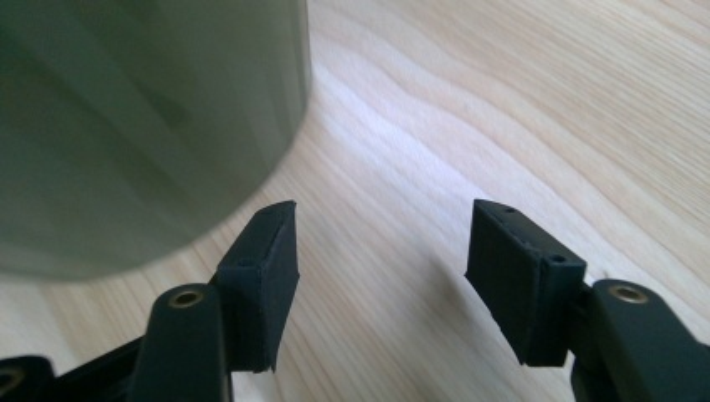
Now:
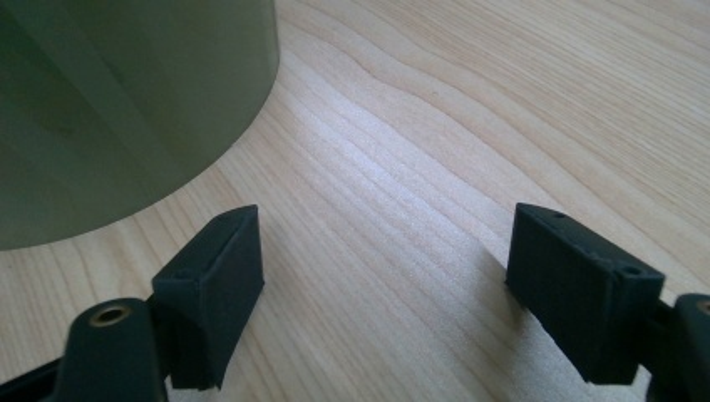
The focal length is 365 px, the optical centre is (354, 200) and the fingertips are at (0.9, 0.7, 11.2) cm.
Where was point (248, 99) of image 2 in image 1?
[287, 119]
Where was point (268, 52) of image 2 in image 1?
[303, 66]
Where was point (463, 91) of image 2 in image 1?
[494, 104]
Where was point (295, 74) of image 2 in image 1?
[329, 90]
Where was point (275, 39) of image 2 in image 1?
[308, 51]
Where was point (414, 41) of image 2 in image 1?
[444, 48]
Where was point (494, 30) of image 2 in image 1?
[525, 33]
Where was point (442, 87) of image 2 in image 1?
[474, 101]
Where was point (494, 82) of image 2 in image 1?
[525, 94]
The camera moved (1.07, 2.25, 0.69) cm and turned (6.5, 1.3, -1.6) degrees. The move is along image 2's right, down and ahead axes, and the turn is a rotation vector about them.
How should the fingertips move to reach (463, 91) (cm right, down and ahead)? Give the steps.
Match in image 1: (494, 104)
Lens distortion: small
Corrected for the turn = (494, 104) rotated by (-6.5, -1.3, 1.6) degrees = (484, 151)
Parallax in y = 151 - 91 = 60 px
Pixels from centre = 151 - 200 = -49 px
Depth = (focal length * move down - pixels from centre * move ahead) / parallax = (365 * 2.25 - (-49) * 0.69) / 60 = (821.25 - (-33.81)) / 60 = 855.06 / 60 = 14.3 cm
Right of the camera = (x - centre x) * depth / focal length = (463 - 354) * 14.3 / 365 = 4.3 cm
Down from the camera = (y - centre y) * depth / focal length = (91 - 200) * 14.3 / 365 = -4.3 cm
Offset = (right, down, depth) - fingertips = (4.3, -4.3, 14.3) - (0.9, 0.7, 11.2) = (3.4, -5.0, 3.1) cm
Would closing now pinch that exact spot? no
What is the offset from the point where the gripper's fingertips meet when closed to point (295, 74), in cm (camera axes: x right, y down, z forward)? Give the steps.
Match in image 1: (329, 90)
Lens distortion: small
Corrected for the turn = (329, 90) rotated by (-6.5, -1.3, 1.6) degrees = (324, 133)
Parallax in y = 133 - 74 = 59 px
Pixels from centre = 133 - 200 = -67 px
Depth = (focal length * move down - pixels from centre * move ahead) / parallax = (365 * 2.25 - (-67) * 0.69) / 59 = (821.25 - (-46.23)) / 59 = 867.48 / 59 = 14.7 cm
Right of the camera = (x - centre x) * depth / focal length = (295 - 354) * 14.7 / 365 = -2.4 cm
Down from the camera = (y - centre y) * depth / focal length = (74 - 200) * 14.7 / 365 = -5.1 cm
Offset = (right, down, depth) - fingertips = (-2.4, -5.1, 14.7) - (0.9, 0.7, 11.2) = (-3.3, -5.8, 3.5) cm
Would closing now pinch that exact spot? no
